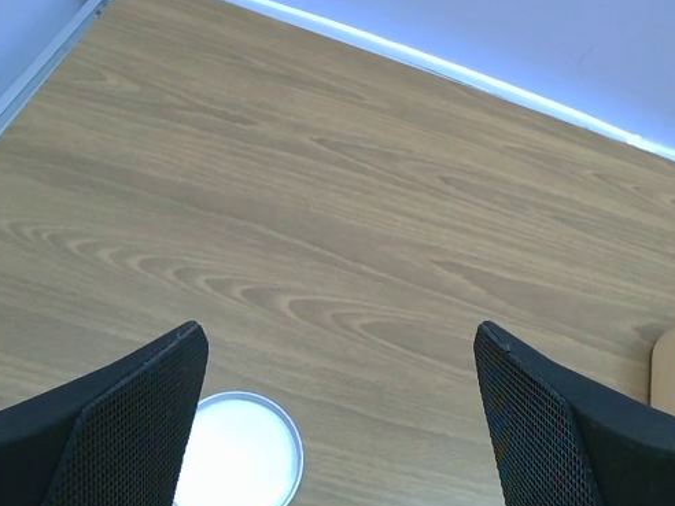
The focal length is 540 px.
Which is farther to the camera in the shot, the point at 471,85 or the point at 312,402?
the point at 471,85

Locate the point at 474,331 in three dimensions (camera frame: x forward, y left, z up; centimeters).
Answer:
(42.3, -10.9, -6.2)

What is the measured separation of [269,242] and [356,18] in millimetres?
301

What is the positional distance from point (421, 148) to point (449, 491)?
0.31m

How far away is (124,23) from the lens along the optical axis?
52.4 centimetres

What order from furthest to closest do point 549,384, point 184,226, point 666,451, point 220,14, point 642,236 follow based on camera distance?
point 220,14 > point 642,236 > point 184,226 > point 549,384 > point 666,451

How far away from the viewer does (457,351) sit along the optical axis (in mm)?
411

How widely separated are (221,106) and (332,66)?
5.08 inches

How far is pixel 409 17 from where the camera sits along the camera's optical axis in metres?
0.57

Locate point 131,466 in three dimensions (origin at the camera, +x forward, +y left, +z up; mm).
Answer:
(104, 40, -42)

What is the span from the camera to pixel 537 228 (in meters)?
0.49

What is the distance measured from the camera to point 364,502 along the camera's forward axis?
1.121 feet

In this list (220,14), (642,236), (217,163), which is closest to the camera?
(217,163)

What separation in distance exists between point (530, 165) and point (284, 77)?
10.18 inches

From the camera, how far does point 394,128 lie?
0.52 meters

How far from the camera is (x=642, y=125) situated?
1.952ft

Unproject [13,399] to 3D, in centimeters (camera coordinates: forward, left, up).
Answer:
(33.5, 20.0, -9.1)

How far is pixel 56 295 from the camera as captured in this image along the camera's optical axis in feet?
1.23

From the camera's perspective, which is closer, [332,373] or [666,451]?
[666,451]

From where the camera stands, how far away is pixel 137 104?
47.6 cm

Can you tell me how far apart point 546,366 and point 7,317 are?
1.193 feet

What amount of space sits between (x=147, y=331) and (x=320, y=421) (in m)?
0.13

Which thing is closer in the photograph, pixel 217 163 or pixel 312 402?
pixel 312 402
